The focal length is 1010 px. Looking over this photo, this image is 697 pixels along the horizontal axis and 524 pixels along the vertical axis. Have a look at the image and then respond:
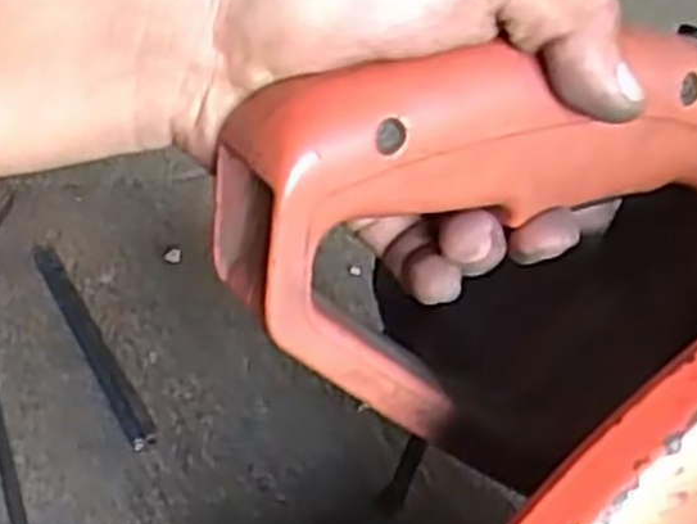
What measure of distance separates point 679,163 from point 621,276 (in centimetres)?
6.2

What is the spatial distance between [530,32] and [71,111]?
11.3 centimetres

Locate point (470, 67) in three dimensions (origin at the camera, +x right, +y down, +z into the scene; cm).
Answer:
(2.9, -4.7, 25.3)

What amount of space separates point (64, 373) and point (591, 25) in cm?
72.1

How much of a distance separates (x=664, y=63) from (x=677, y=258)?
7.8 centimetres

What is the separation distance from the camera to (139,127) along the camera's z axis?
259mm

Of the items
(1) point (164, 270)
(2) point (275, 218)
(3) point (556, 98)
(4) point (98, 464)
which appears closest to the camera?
(2) point (275, 218)

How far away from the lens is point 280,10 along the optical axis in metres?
0.231

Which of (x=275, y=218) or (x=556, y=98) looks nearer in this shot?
(x=275, y=218)

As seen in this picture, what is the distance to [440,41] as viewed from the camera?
0.782ft

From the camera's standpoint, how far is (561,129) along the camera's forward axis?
26.3 centimetres

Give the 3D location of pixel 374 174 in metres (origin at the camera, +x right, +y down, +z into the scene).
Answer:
(0.006, -0.020, 0.238)

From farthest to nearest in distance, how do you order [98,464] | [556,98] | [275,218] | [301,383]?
[301,383] → [98,464] → [556,98] → [275,218]

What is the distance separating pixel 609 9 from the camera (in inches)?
9.65

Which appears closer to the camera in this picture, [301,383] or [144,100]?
[144,100]

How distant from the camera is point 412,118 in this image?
242 mm

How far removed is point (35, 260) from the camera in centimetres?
100.8

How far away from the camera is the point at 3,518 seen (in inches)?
29.39

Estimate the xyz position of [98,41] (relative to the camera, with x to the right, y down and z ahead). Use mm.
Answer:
(-60, -53, 240)

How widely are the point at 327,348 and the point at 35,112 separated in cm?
9.5

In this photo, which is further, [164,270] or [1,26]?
[164,270]

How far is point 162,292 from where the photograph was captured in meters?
0.978

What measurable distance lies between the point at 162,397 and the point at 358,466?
0.183 metres
